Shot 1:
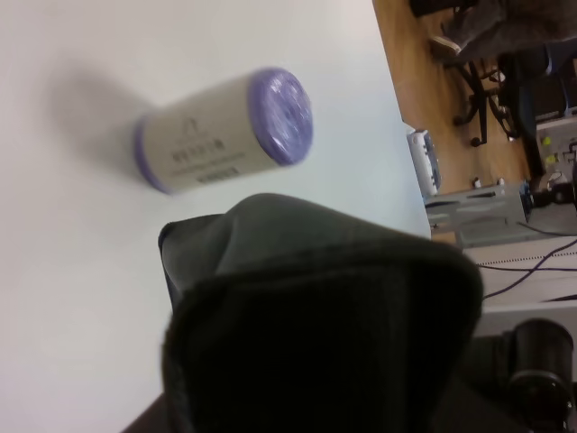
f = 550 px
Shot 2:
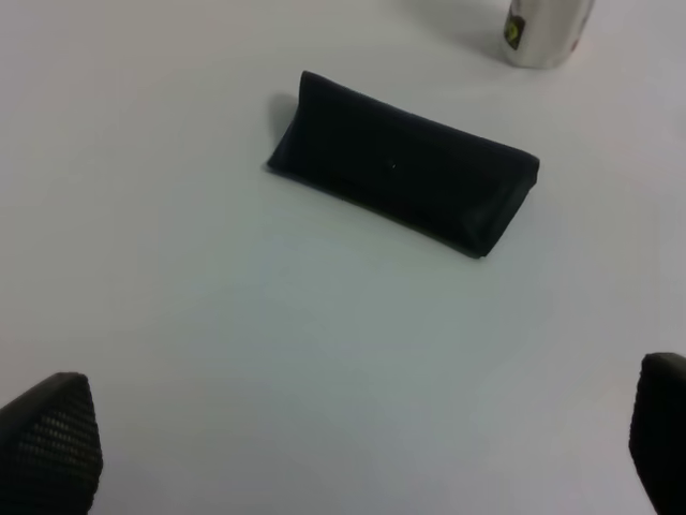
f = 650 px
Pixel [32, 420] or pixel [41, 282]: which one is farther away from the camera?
pixel [41, 282]

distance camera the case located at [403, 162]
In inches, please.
15.7 inches

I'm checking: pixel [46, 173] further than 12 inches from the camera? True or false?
true

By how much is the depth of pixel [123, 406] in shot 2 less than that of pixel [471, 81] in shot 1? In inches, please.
142.3 inches

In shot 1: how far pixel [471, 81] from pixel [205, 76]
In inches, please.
151.5 inches

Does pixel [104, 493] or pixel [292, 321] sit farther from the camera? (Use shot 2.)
pixel [292, 321]

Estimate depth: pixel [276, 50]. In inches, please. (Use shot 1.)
22.4 inches

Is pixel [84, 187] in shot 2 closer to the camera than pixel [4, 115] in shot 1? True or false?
false

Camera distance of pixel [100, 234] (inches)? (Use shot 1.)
12.8 inches

